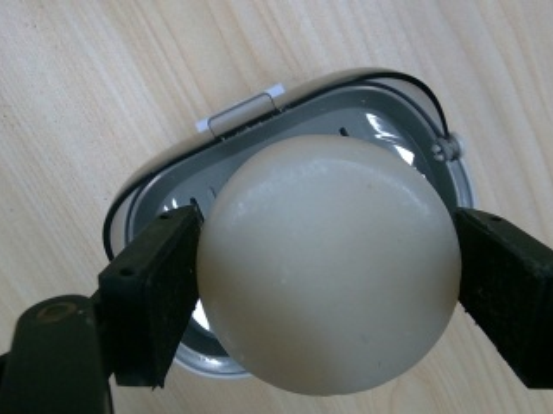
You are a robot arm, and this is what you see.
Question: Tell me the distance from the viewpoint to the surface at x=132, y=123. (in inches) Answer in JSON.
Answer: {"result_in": 6.7}

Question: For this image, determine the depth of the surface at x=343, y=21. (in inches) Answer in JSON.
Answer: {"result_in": 6.5}

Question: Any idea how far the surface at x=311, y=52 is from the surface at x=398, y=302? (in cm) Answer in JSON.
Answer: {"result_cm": 12.7}

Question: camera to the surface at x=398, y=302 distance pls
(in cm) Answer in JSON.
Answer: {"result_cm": 7.7}

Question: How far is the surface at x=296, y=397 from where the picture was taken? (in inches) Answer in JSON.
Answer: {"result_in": 7.9}

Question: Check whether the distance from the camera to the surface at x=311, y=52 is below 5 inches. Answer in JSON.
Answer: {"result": false}

